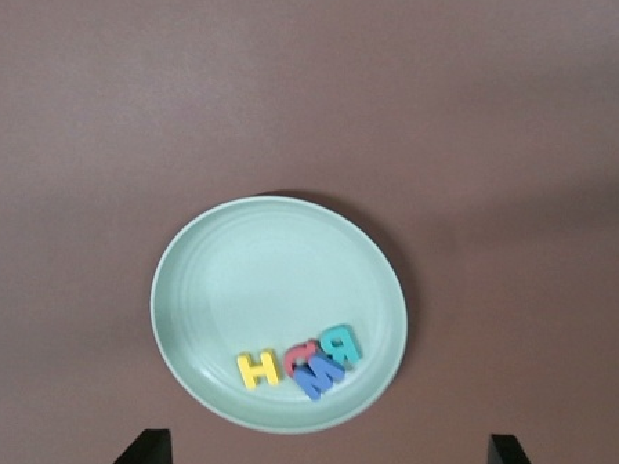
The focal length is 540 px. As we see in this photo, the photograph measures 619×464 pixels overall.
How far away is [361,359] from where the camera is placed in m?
0.43

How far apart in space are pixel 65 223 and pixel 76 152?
0.192 ft

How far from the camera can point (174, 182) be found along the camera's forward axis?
0.43 meters

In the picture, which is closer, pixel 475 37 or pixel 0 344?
pixel 475 37

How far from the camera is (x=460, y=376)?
434mm

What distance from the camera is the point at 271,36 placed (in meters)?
0.39

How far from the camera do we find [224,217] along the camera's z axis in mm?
417

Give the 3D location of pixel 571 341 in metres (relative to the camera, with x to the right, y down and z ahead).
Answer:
(0.213, 0.089, 0.413)

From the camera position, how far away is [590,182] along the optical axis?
1.246ft

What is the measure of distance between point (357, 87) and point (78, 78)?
0.674ft

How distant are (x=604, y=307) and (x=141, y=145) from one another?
382 millimetres

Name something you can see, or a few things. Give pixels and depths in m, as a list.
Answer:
- red letter [304, 354]: 0.435 m
- mint green plate [250, 279]: 0.434 m

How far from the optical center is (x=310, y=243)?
1.373ft

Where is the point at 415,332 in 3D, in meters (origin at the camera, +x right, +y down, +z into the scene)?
(0.087, 0.082, 0.430)

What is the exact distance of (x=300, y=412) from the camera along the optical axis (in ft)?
1.46

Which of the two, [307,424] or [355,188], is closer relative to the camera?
[355,188]

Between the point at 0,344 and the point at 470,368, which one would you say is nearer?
the point at 470,368

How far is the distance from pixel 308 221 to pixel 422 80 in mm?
132
